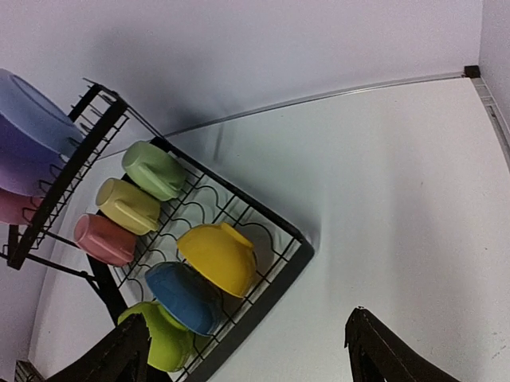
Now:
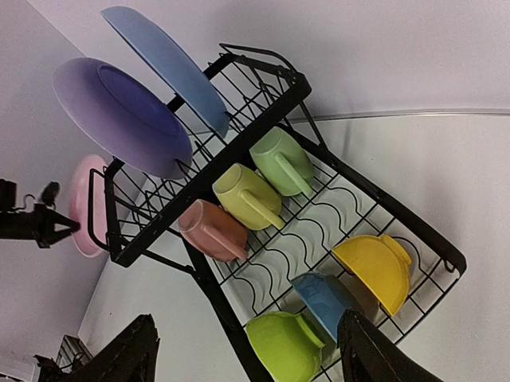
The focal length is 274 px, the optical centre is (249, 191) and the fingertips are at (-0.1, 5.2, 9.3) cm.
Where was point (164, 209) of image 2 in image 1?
[33, 219]
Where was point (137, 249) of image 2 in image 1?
[21, 253]
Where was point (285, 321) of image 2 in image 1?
[146, 310]
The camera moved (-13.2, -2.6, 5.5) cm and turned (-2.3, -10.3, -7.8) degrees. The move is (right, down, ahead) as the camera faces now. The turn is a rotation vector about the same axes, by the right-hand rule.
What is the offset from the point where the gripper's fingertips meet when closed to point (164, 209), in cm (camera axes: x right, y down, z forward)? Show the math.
In image 1: (33, 219)
Lens distortion: too large to triangulate
Depth ≈ 24.1 cm
Right of the camera ≈ -7.7 cm
Down from the camera ≈ 1.6 cm
From the fingertips = (right, down, depth) - fingertips = (-7.7, 1.6, 24.1) - (-0.1, 5.2, 9.3) = (-7.6, -3.6, 14.8) cm
Between the fingers? no
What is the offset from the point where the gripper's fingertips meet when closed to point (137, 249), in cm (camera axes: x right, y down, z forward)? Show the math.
In image 1: (21, 253)
Lens distortion: too large to triangulate
Depth ≈ 24.8 cm
Right of the camera ≈ -10.9 cm
Down from the camera ≈ 5.6 cm
From the fingertips = (right, down, depth) - fingertips = (-10.9, 5.6, 24.8) - (-0.1, 5.2, 9.3) = (-10.8, 0.4, 15.5) cm
Between the fingers? no
